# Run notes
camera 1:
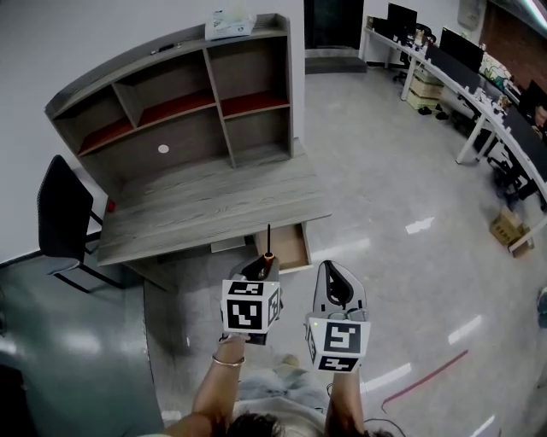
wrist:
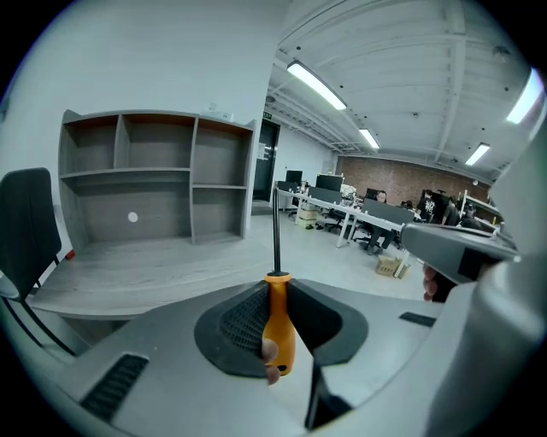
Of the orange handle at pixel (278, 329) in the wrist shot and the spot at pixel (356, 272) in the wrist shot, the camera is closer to the orange handle at pixel (278, 329) in the wrist shot.
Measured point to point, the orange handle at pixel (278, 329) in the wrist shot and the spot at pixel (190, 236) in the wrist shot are 0.66 metres apart.
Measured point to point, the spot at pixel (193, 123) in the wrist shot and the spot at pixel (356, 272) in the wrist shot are 2.24 metres apart.
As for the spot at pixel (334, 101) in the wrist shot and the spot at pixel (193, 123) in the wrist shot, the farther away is the spot at pixel (334, 101) in the wrist shot.
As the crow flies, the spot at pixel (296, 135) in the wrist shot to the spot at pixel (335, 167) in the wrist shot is 2.16 metres.
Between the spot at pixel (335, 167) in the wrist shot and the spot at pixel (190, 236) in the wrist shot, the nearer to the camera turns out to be the spot at pixel (190, 236) in the wrist shot.
